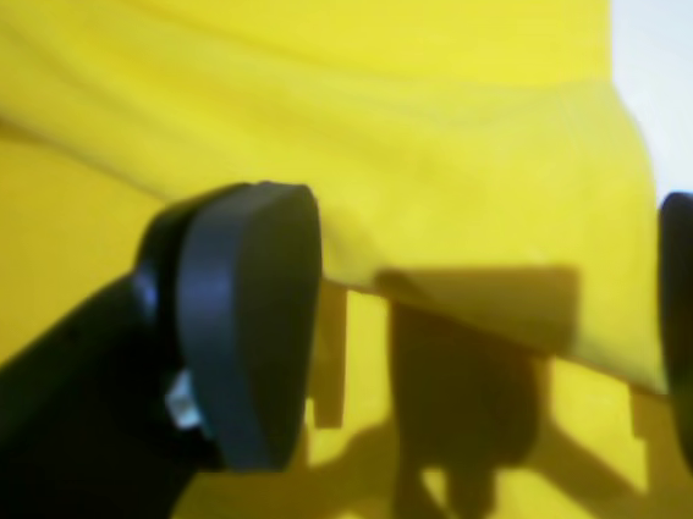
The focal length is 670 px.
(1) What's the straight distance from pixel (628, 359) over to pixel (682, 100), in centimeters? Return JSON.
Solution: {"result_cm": 6.8}
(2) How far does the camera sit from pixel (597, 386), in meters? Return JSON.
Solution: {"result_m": 0.126}
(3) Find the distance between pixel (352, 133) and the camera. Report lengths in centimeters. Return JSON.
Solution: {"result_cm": 14.0}
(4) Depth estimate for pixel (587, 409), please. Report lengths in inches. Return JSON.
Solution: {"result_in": 5.0}
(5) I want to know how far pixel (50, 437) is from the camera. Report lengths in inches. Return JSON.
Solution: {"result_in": 2.7}
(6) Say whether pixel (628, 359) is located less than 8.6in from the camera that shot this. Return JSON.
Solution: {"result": true}
